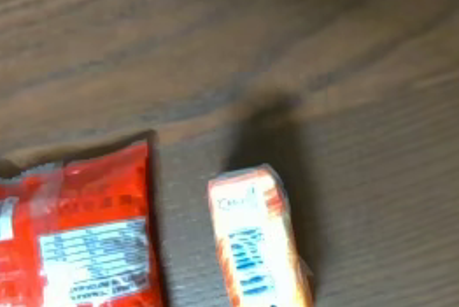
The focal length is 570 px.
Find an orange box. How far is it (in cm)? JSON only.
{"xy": [258, 257], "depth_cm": 20.8}
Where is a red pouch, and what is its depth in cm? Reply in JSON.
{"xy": [32, 242], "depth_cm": 23.2}
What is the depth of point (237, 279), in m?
0.209
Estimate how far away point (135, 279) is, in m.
0.239
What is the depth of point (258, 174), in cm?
20.8
